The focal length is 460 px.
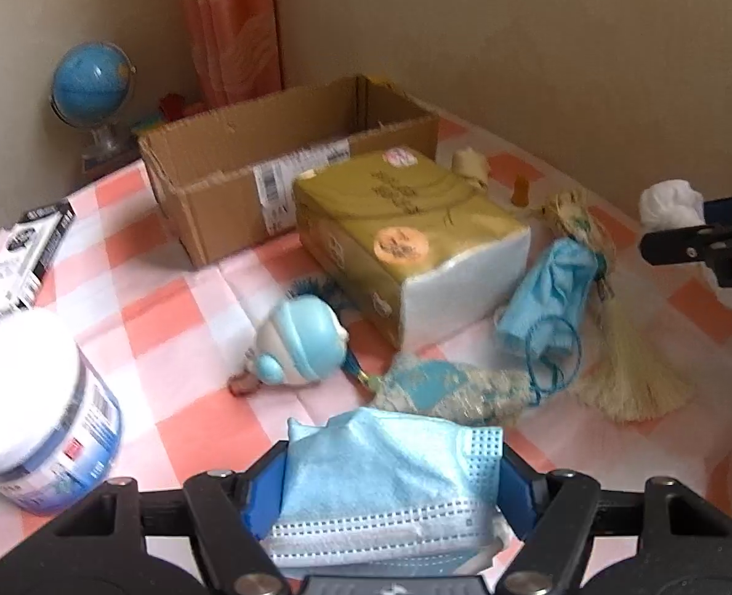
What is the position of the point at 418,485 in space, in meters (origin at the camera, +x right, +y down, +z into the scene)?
(0.014, 0.051, 0.118)

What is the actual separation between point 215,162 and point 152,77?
928 millimetres

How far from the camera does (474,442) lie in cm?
12.6

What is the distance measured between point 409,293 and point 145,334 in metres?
0.186

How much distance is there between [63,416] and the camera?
7.18 inches

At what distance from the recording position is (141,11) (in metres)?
0.932

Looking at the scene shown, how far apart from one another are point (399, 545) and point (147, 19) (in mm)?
1319

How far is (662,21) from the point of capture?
0.864 ft

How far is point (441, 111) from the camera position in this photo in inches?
21.05

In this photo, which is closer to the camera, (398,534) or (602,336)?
(398,534)

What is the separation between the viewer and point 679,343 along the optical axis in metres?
0.258

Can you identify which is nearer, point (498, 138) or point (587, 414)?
point (587, 414)

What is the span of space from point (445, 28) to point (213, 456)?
50.9cm

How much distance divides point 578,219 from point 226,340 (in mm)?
243

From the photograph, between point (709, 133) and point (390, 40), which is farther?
point (390, 40)

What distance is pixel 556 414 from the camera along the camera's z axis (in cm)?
23.0

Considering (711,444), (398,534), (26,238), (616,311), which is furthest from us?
(26,238)

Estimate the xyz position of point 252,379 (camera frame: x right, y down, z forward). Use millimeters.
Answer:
(-65, 46, 253)

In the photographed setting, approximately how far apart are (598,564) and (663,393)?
114mm

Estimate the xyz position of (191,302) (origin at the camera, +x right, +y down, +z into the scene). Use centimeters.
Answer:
(-12.4, 0.1, 30.9)

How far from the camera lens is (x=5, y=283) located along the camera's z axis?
31.6 cm

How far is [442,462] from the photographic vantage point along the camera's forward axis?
12.1 centimetres

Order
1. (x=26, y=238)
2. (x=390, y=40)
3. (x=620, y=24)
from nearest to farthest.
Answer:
(x=620, y=24)
(x=26, y=238)
(x=390, y=40)
